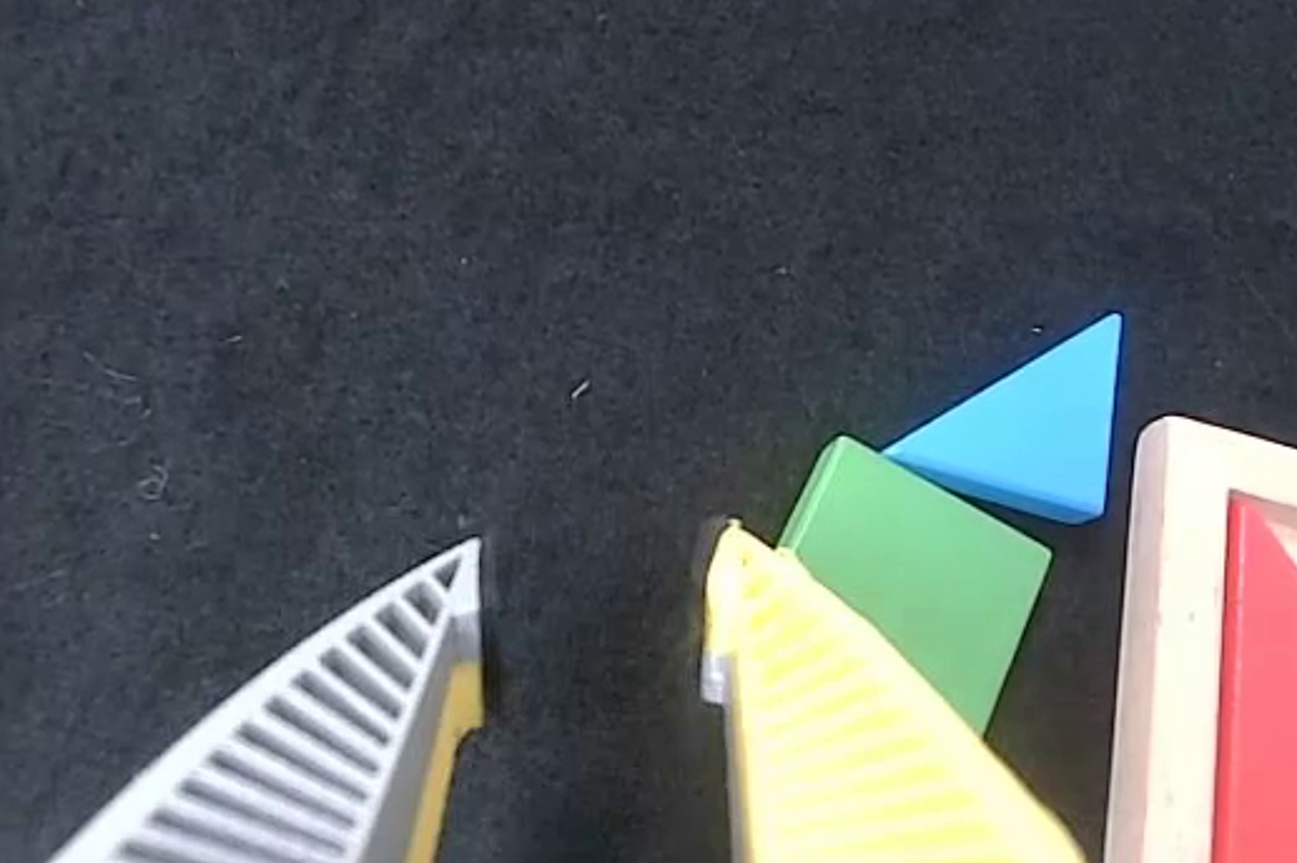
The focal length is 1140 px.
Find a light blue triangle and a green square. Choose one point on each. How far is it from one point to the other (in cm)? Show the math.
Light blue triangle: at (1034, 432), depth ≈ 17.3 cm
Green square: at (924, 570), depth ≈ 15.9 cm
Gap across the image ≈ 2.8 cm
Depth gap = 17.3 − 15.9 = 1.4 cm
Straight-line distance = √(gap across the image² + depth gap²) = √(2.8² + 1.4²) = 3.1 cm
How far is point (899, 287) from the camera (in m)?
0.18
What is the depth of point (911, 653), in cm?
15.5
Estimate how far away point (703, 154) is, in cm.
18.8
